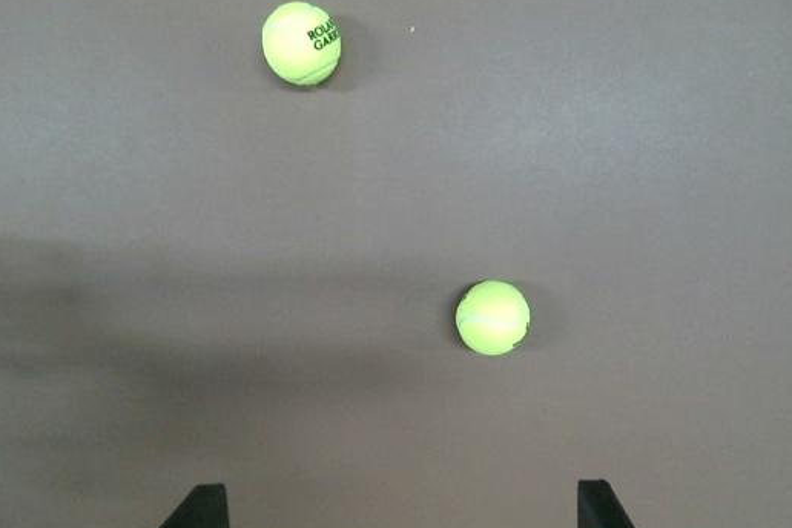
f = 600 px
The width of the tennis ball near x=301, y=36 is 6 cm.
